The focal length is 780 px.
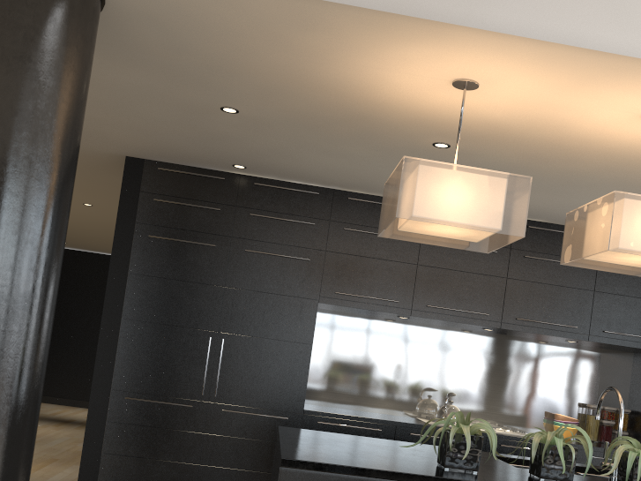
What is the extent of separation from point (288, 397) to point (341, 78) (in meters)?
2.85

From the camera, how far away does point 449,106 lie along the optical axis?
3871 millimetres

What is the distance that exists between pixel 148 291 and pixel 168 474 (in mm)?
1361

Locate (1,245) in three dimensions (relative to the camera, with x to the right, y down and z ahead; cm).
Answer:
(-113, 2, 283)

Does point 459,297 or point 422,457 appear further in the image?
point 459,297

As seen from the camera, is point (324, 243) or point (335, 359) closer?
point (324, 243)

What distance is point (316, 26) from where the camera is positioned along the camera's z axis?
3.21 meters

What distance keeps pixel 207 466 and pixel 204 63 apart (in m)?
3.13

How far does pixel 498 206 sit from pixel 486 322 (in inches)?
115

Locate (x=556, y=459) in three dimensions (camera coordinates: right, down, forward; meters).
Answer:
(0.96, 0.88, 3.04)

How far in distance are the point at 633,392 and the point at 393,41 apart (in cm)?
464

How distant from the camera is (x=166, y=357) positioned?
5.78 meters

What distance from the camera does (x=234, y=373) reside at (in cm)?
579

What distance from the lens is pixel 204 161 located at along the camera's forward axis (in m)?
5.82

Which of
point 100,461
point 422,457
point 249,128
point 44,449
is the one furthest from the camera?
point 44,449

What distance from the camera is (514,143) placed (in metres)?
4.29

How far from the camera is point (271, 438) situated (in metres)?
5.74

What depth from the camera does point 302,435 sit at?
3.57m

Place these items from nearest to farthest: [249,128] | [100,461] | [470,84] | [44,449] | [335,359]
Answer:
[470,84] → [249,128] → [100,461] → [335,359] → [44,449]

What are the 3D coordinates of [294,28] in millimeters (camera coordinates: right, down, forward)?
(-100, -843, 3256)

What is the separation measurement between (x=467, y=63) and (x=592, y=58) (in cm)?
50

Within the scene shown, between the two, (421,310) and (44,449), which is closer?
(421,310)

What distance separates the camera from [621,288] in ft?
19.9
